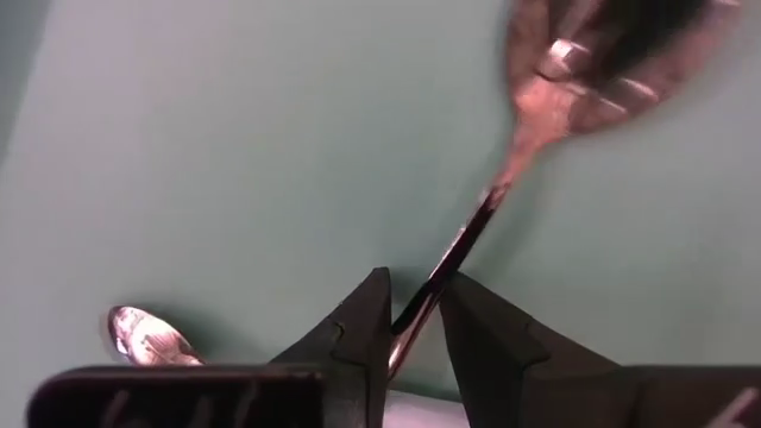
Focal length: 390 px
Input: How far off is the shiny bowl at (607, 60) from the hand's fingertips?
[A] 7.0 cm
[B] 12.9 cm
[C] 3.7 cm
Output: [A]
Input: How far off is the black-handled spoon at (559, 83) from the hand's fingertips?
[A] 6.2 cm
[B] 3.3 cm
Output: [A]
